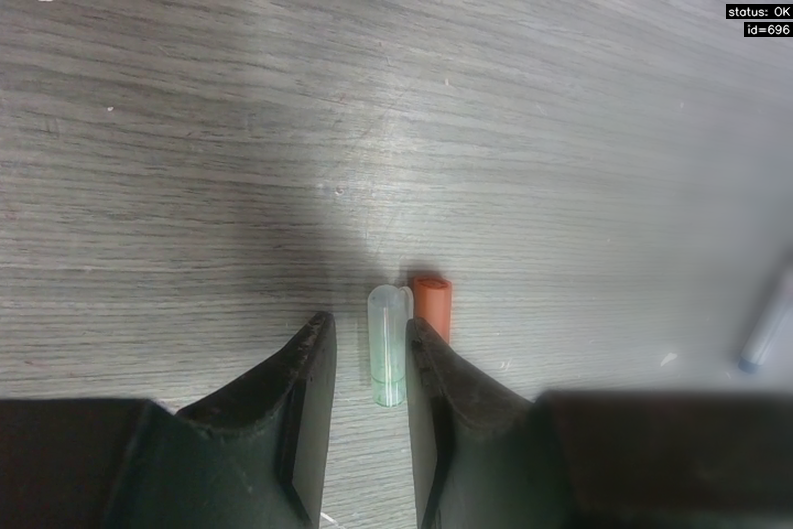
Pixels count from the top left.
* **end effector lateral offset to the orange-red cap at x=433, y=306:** right: 0.021 meters
